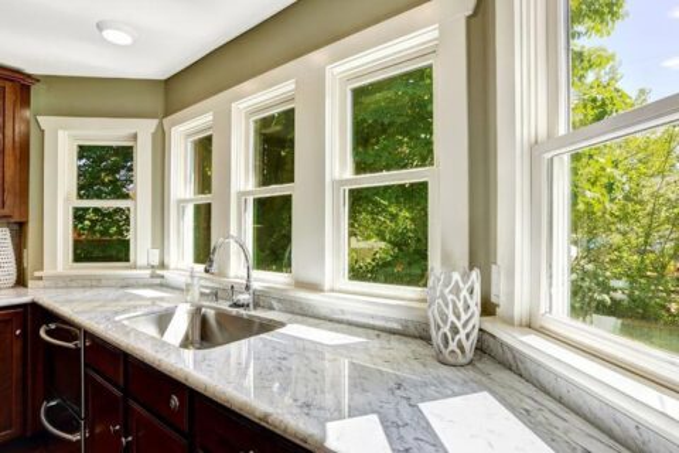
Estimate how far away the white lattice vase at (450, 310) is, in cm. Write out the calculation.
Endpoints: (453, 270), (453, 365)
True size ~ 28.2 cm
Size in pixels = 365 - 270 = 95 px
Focal length ~ 390 px
Depth = focal length * true size / size in pixels = 390 * 28.2 / 95 = 115.8 cm
